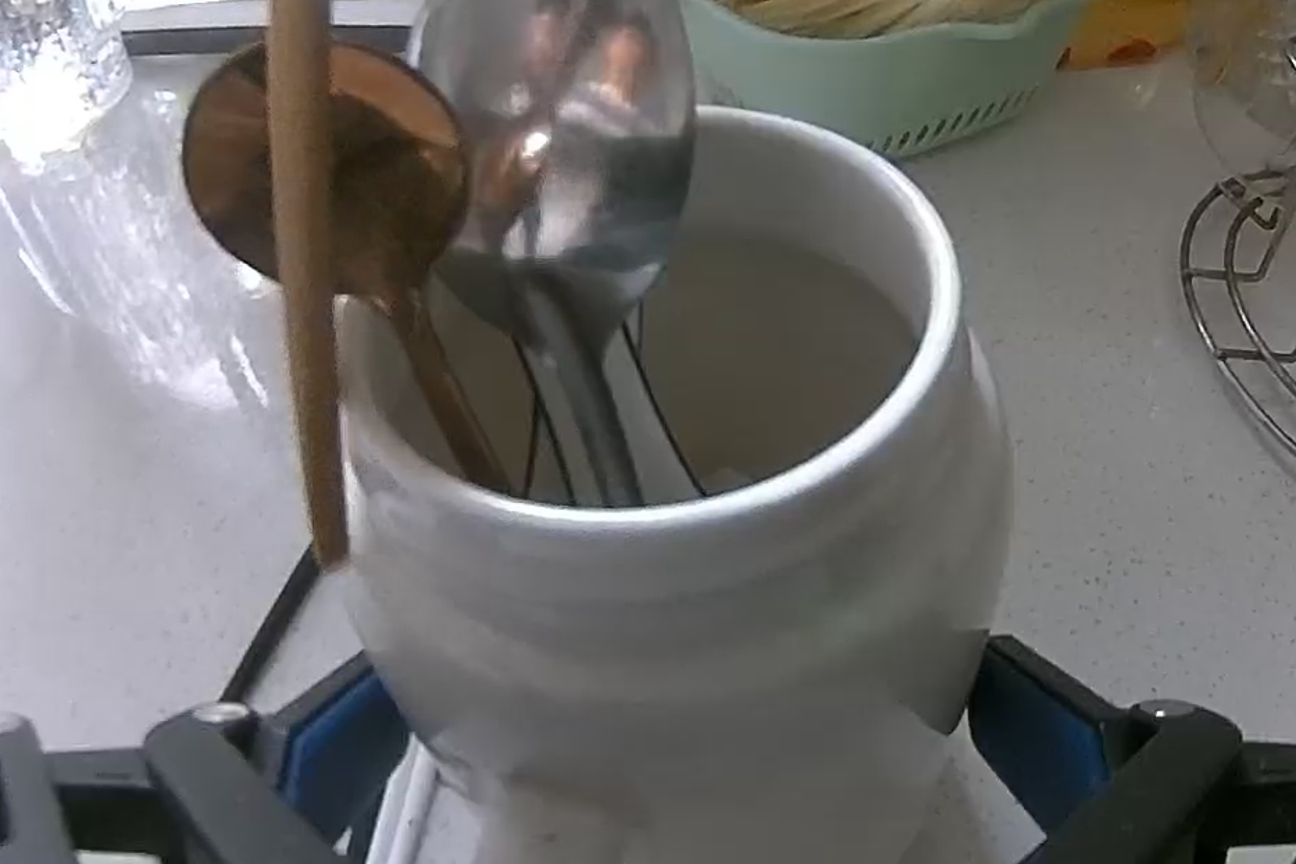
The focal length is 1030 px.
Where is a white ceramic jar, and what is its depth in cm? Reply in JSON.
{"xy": [695, 717], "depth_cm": 8.9}
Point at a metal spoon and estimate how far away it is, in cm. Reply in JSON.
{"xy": [547, 27], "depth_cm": 9.0}
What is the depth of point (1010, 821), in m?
0.183
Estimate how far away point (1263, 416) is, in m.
0.243
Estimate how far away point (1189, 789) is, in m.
0.071
